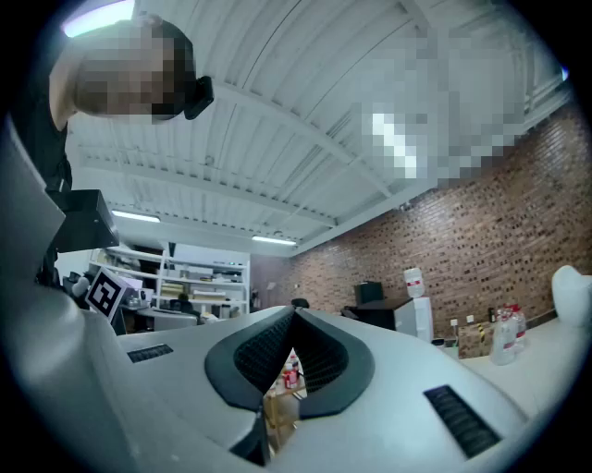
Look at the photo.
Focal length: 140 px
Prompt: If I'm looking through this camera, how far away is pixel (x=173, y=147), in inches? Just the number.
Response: 77.8

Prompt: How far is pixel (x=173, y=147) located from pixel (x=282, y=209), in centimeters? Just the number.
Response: 305.5

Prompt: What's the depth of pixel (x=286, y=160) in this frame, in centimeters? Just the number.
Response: 265.0

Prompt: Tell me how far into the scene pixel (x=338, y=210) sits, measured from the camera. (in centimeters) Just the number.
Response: 437.2

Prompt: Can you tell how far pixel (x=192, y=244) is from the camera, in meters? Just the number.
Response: 5.030

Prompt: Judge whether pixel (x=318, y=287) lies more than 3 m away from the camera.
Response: yep

